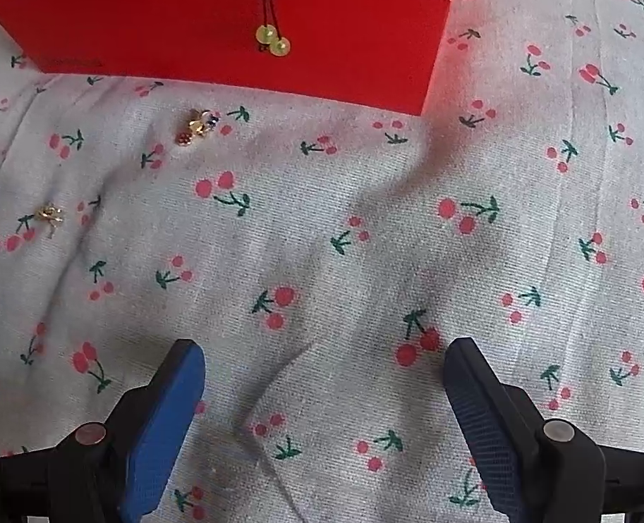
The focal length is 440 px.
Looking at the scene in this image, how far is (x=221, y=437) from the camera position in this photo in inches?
4.70

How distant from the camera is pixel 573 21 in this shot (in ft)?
0.486

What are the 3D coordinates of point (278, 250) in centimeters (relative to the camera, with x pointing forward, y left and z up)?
(13.7, 1.4, 0.3)

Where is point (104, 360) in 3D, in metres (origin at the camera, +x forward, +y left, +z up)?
(0.130, 0.073, -0.034)

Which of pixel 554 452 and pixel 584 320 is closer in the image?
pixel 554 452

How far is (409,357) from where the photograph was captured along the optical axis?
12.4 cm

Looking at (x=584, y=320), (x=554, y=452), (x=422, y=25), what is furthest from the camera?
(x=584, y=320)

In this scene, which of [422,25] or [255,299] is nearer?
[422,25]

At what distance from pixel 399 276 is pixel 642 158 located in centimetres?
10.8

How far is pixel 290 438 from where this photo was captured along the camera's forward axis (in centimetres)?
11.7

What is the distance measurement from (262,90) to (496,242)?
9.9cm

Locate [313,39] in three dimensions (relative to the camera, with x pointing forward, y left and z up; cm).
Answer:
(11.8, 0.3, 6.7)

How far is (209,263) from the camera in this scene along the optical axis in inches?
5.41

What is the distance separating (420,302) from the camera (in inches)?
5.06

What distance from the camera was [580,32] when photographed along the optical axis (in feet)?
0.481

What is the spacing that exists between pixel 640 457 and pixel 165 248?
147mm

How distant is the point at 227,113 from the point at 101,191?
0.056 metres

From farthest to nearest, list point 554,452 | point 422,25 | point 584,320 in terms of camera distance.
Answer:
point 584,320 > point 422,25 > point 554,452

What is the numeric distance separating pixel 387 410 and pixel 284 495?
0.039 meters

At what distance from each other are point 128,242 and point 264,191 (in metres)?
0.052

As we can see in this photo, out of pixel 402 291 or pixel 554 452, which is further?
pixel 402 291

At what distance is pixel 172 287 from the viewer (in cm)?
13.6

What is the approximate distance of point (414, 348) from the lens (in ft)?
0.410
